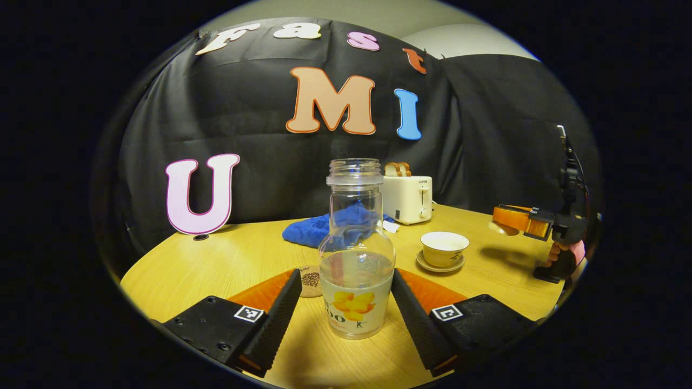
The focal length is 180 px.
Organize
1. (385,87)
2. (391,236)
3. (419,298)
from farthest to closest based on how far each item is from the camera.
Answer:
1. (385,87)
2. (391,236)
3. (419,298)

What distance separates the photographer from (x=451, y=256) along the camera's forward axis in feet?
0.769

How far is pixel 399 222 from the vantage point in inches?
23.33

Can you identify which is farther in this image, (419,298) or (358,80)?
(358,80)

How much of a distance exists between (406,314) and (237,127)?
2.311 feet

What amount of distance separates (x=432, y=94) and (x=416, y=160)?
1.786 feet

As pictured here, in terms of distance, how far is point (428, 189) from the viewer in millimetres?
545

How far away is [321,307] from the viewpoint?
18.2cm

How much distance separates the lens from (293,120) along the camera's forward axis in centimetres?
53.4

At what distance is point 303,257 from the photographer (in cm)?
33.6

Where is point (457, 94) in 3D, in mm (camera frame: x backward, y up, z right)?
(-822, 820, 775)

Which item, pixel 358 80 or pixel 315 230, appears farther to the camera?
pixel 358 80

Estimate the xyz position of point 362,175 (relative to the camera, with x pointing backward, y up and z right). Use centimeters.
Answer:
(-10.6, 1.5, 1.0)

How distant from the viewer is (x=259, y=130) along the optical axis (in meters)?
0.525

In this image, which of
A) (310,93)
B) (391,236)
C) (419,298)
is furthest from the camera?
(310,93)

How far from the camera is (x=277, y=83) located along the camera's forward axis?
1.589 ft

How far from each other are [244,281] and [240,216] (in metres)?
0.431

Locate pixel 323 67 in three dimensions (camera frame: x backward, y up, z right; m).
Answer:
(-0.524, 0.616, -0.099)

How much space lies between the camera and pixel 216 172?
19.29 inches

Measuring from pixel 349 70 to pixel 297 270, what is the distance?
839 mm

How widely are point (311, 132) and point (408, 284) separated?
62.5cm

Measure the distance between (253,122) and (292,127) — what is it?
15.3 centimetres

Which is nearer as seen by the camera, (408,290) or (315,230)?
(408,290)
